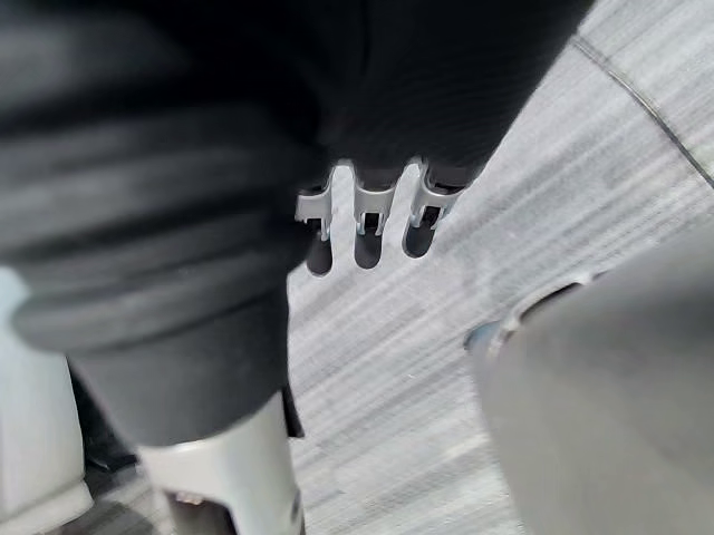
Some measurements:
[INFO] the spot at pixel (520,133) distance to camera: 0.506 metres
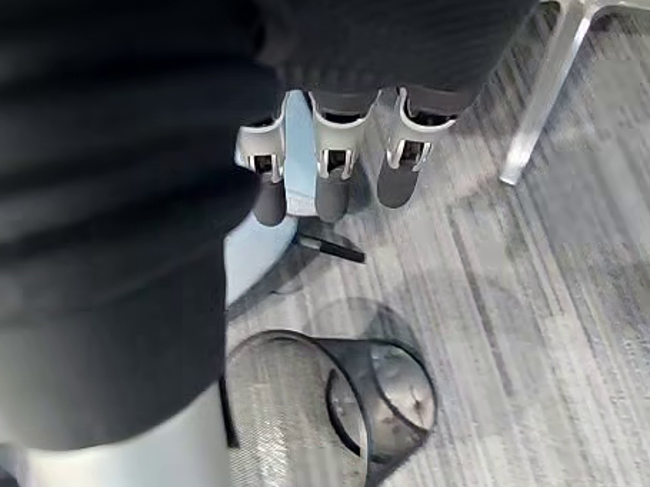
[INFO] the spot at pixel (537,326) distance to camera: 0.565 metres
